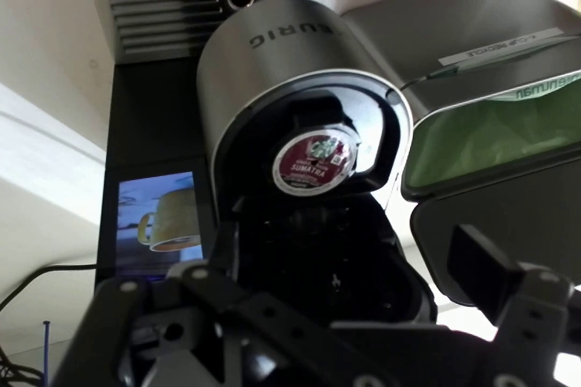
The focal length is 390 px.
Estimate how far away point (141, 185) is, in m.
0.30
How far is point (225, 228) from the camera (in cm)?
14.6
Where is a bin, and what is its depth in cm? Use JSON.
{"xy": [503, 70], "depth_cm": 34.7}
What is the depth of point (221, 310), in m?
0.09
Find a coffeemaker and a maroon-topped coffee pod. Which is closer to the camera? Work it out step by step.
Coffeemaker: at (271, 54), depth ~ 20.3 cm
Maroon-topped coffee pod: at (317, 161), depth ~ 22.6 cm
Compare the depths: 20.3 < 22.6
Closer: coffeemaker
